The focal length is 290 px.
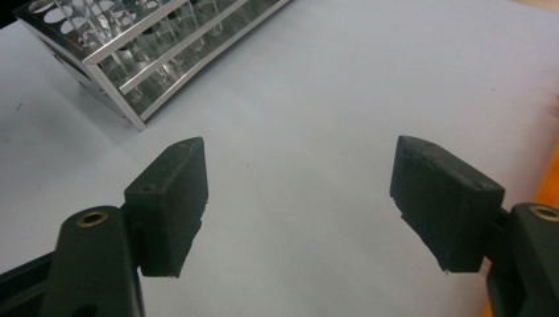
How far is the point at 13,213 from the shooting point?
20.6 cm

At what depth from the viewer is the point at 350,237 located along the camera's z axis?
0.572ft

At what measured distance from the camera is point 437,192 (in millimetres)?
81

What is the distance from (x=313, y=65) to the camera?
25.5 cm

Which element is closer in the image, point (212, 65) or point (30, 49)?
point (212, 65)

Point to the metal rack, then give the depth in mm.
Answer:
[152, 53], 216 mm

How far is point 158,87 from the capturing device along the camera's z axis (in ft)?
0.764

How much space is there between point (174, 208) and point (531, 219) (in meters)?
0.084

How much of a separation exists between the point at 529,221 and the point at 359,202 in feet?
0.404

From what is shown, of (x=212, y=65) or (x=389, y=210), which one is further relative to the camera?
(x=212, y=65)

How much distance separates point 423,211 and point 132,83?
207mm

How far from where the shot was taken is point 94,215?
68mm

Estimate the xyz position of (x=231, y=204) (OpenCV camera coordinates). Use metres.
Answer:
(-0.032, 0.031, 0.194)

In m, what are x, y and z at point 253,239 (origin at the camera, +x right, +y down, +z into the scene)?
(-0.016, 0.051, 0.180)

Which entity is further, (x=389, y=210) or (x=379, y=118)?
(x=379, y=118)

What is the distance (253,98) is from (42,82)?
21.6cm

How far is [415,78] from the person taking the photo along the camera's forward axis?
0.771 ft

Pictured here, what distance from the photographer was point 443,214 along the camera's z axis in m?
0.078
